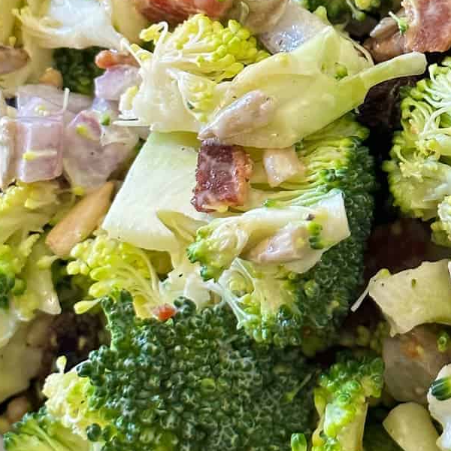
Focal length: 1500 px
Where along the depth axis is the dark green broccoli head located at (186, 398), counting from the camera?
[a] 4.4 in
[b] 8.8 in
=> [b]
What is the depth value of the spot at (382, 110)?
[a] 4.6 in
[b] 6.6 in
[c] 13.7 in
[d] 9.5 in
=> [d]
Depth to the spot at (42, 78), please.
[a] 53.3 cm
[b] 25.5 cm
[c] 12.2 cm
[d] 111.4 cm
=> [b]
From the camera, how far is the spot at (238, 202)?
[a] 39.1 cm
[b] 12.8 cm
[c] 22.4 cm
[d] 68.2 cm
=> [c]
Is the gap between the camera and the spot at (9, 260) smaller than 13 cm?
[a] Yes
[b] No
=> [b]
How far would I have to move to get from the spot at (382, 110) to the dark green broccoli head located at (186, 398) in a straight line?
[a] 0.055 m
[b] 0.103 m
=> [a]
